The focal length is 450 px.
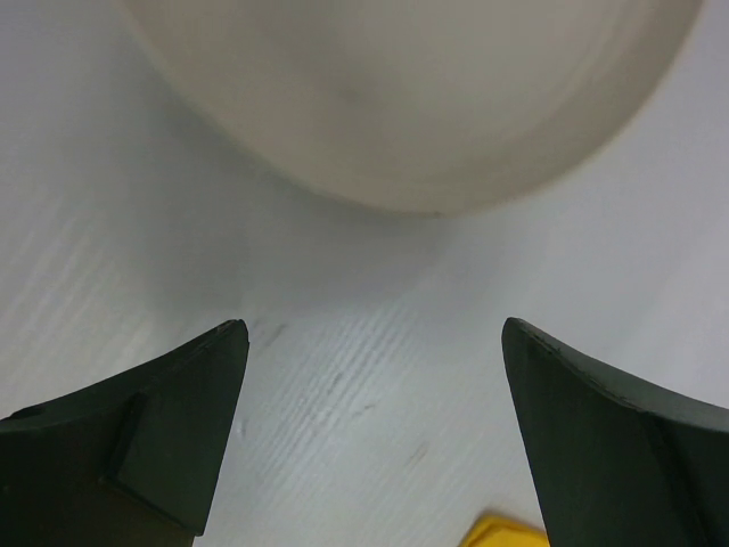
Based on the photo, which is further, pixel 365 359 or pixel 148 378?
pixel 365 359

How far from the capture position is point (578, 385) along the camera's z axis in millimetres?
94

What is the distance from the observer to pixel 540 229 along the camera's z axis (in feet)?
0.613

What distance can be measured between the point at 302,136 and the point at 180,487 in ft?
0.363

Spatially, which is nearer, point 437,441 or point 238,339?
point 238,339

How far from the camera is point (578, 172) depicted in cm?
18.6

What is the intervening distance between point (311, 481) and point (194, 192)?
12.7cm

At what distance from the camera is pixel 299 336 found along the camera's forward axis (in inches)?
6.70

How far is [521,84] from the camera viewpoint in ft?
0.551

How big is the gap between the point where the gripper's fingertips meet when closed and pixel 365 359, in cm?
3.5

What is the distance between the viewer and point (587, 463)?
90 millimetres

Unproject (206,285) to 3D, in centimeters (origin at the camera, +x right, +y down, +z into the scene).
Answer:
(-5.8, 0.4, 15.6)

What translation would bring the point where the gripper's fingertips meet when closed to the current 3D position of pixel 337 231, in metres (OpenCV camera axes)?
(-0.013, -0.035, 0.015)

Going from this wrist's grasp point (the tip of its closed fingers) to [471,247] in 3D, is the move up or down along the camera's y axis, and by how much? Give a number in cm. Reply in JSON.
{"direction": "up", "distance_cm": 3.0}

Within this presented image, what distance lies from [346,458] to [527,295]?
0.105 metres

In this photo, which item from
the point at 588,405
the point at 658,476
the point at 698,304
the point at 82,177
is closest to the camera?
the point at 658,476

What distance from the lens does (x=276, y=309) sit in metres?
0.165

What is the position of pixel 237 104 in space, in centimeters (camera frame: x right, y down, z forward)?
(-4.3, -5.5, 14.4)

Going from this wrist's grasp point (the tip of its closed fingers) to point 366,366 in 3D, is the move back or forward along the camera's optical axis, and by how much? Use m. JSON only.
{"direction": "forward", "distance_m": 0.032}

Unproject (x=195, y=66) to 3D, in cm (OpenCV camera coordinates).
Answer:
(-5.5, -6.5, 13.8)

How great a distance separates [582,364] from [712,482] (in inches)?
1.81

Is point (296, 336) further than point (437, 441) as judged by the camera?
No

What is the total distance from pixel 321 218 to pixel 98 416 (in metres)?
0.102

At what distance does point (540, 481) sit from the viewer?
116mm

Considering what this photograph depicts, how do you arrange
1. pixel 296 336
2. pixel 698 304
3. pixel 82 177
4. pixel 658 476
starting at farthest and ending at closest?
pixel 698 304, pixel 296 336, pixel 82 177, pixel 658 476

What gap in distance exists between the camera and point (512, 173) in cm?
17.6

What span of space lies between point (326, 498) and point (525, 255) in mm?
135
